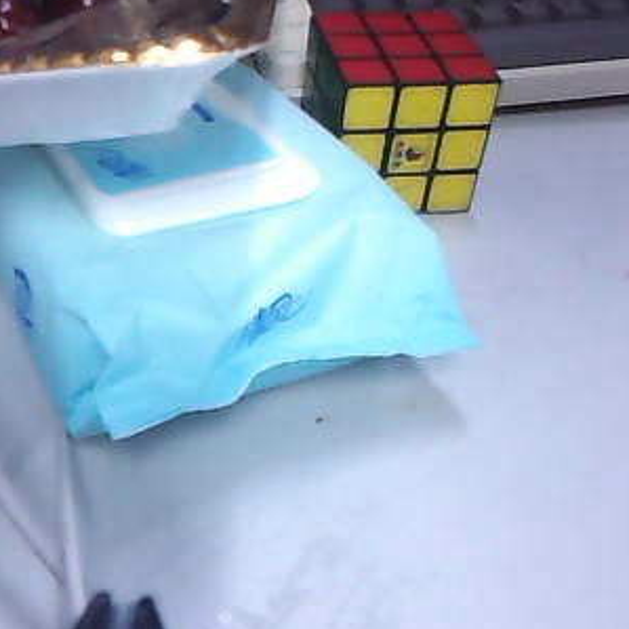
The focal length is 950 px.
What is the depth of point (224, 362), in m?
0.243
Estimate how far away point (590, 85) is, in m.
0.410
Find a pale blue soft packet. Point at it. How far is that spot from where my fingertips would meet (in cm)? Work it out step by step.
Where the fingertips would meet: at (122, 604), depth ~ 9.5 cm
Pale blue soft packet: at (163, 325), depth ~ 23.8 cm
Forward = object depth - fingertip depth = 23.8 - 9.5 = 14.3 cm
Right of the fingertips ~ -0.4 cm
Down from the fingertips ~ -1.2 cm
Straight-line distance = sqrt(forward**2 + right**2 + down**2) = sqrt(14.3**2 + (-0.4)**2 + (-1.2)**2) = 14.4 cm
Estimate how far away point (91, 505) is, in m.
0.247
